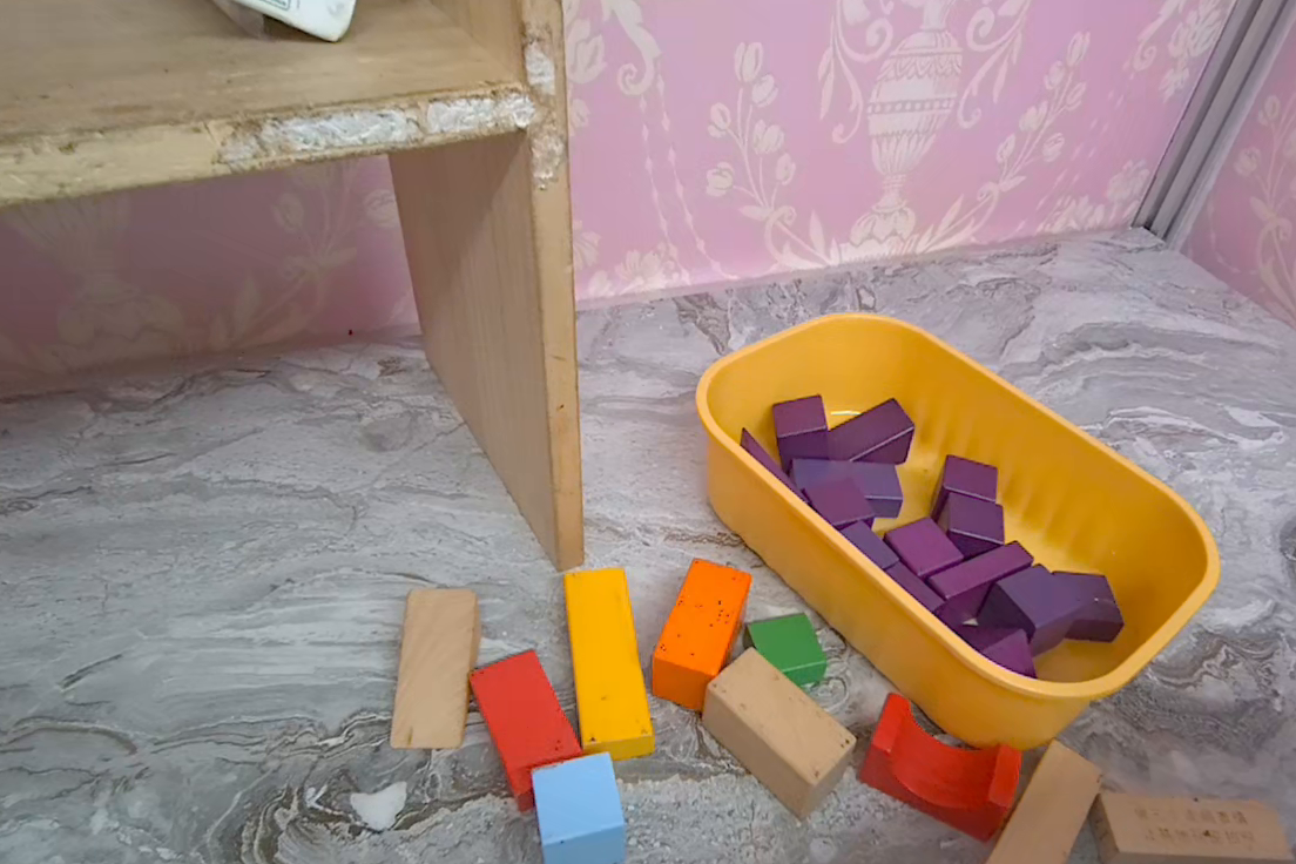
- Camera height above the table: 12.0 in
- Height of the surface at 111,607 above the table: 0.0 in
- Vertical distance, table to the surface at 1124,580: 0.7 in
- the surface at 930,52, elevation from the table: 5.4 in
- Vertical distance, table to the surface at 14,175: 8.2 in
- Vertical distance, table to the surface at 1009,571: 1.2 in
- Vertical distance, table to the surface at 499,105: 8.3 in
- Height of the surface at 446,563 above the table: 0.0 in
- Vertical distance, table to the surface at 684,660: 1.1 in
